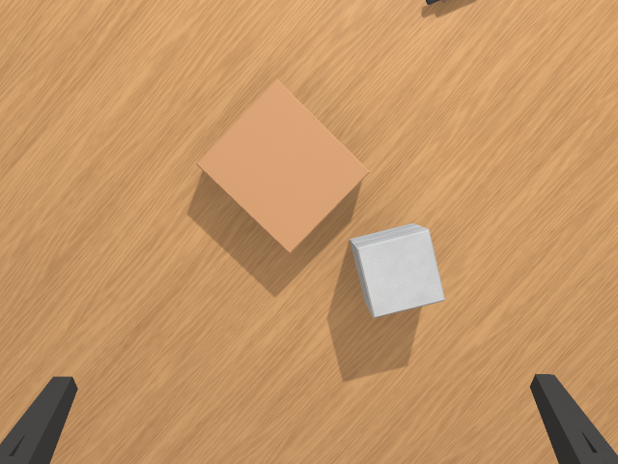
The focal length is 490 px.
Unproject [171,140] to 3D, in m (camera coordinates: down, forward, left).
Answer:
(-0.064, 0.348, 0.097)

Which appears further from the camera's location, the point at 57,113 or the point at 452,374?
the point at 452,374

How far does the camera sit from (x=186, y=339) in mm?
363

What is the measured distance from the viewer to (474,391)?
370mm

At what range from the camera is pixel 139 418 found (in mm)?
368

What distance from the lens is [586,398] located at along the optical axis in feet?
1.22

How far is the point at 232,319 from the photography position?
36.1 centimetres

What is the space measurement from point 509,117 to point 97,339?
33.7 centimetres

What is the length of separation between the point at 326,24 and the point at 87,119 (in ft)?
0.59

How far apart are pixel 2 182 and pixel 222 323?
0.18 m

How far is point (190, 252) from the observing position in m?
0.36

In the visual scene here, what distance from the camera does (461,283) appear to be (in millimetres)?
361

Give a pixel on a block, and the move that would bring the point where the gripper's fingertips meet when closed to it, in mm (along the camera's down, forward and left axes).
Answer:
(397, 270), offset (-10, 198, -57)

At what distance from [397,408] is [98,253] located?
24.7 centimetres

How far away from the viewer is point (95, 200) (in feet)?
1.15

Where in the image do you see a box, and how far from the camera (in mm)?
(283, 166), 321 mm

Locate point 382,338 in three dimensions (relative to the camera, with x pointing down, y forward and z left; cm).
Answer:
(7.9, 36.5, -5.4)

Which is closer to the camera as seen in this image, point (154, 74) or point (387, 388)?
point (154, 74)
